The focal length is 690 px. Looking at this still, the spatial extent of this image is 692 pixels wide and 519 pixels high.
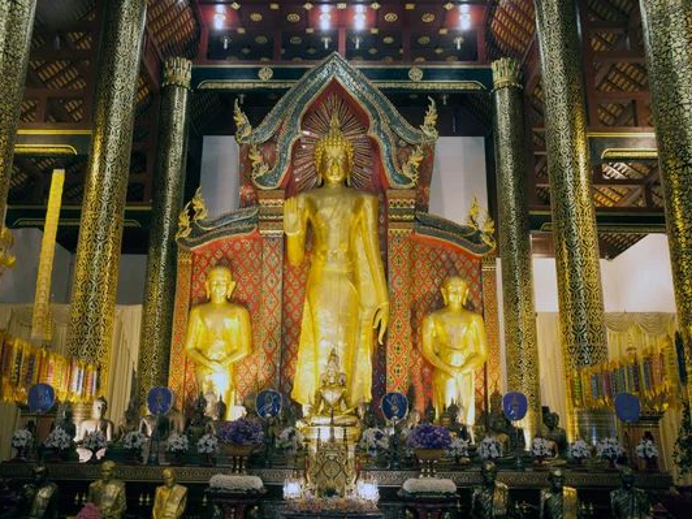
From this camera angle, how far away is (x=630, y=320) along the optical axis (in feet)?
45.1

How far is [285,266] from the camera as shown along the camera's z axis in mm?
10538

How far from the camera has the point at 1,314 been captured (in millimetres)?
12976

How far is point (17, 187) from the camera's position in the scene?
13.7 metres

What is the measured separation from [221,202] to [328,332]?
626 cm

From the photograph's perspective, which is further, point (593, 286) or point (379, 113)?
point (379, 113)

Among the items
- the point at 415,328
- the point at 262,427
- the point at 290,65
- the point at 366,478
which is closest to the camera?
the point at 366,478

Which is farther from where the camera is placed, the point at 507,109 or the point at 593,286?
the point at 507,109

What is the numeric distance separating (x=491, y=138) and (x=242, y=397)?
8.46 m

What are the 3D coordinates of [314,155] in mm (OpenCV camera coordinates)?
(-481, -1565, 10367)

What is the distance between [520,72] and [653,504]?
824cm

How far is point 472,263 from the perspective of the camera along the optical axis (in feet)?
34.2

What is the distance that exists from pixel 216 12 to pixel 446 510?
1094cm

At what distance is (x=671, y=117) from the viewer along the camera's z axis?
583 cm

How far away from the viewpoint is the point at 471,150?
595 inches

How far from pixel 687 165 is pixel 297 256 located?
18.9ft

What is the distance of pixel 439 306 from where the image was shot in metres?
10.2

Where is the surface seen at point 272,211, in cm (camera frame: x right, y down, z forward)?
(-111, -73, 1038)

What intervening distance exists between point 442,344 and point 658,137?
4.44m

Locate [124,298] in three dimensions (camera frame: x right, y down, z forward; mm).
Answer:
(-4837, 851, 14941)

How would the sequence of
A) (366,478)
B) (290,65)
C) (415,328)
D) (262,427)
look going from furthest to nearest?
(290,65) → (415,328) → (262,427) → (366,478)

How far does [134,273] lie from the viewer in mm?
15117
